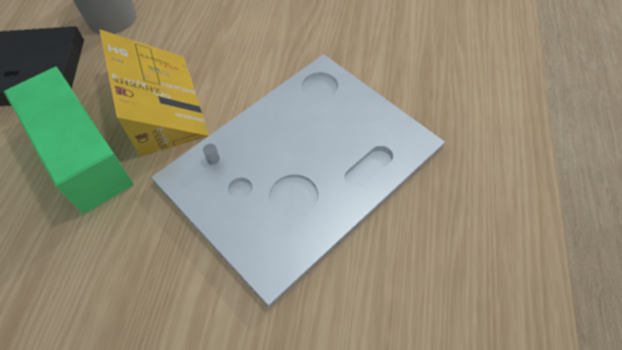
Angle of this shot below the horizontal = 59 deg
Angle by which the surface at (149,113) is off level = 42 deg
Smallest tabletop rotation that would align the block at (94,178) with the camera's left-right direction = 53 deg
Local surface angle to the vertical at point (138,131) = 0 deg
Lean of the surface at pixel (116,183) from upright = 0 deg
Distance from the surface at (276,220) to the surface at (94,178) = 6 inches
